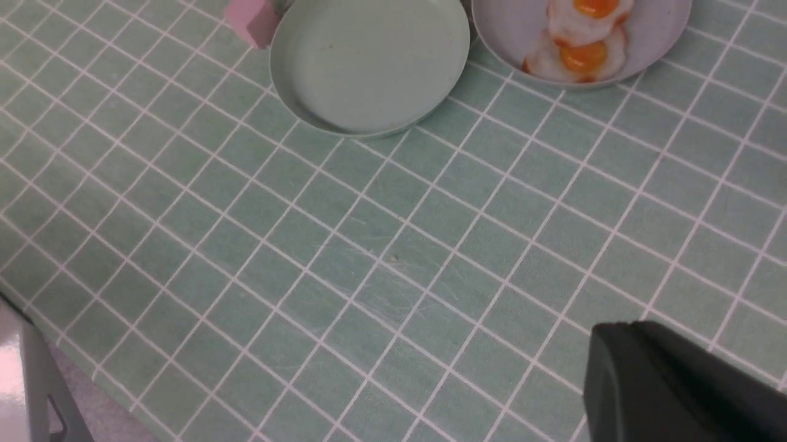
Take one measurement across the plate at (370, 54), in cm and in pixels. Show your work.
Actual size ≈ 18.1 cm
Edges: (270, 68), (463, 68)
Apparent size = 463 - 270 = 193 px
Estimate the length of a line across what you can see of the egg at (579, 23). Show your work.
Actual size ≈ 6.2 cm
Edges: (548, 23), (621, 23)
Apparent size = 621 - 548 = 73 px
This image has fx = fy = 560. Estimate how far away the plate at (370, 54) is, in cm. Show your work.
Distance = focal length × actual size / apparent size = 560 × 18.1 / 193 = 52.5 cm
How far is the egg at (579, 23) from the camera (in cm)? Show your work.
Distance = focal length × actual size / apparent size = 560 × 6.2 / 73 = 47.6 cm
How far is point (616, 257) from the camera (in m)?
0.430
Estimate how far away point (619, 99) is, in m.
0.480
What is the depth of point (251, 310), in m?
0.462
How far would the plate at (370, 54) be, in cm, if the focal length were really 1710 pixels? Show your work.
Distance = focal length × actual size / apparent size = 1710 × 18.1 / 193 = 160.4 cm
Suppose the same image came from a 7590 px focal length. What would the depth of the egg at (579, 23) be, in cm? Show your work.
Distance = focal length × actual size / apparent size = 7590 × 6.2 / 73 = 644.6 cm
